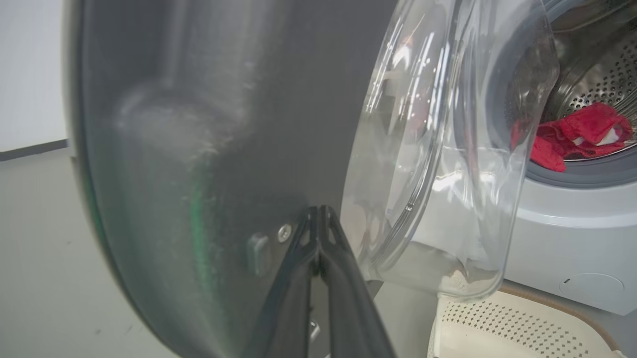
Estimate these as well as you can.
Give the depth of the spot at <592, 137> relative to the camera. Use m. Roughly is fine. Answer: 0.41 meters.
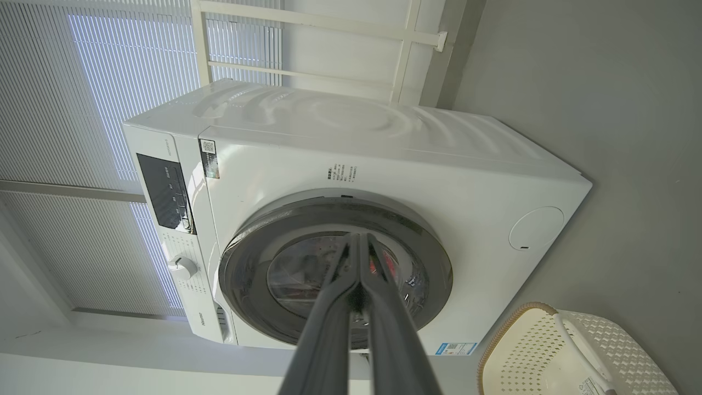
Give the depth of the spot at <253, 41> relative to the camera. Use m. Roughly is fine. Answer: 1.04 meters.
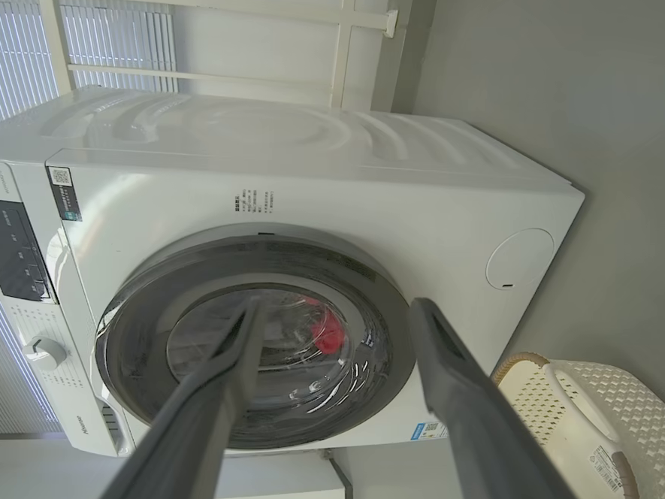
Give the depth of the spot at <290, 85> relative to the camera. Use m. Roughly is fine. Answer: 1.14 meters.
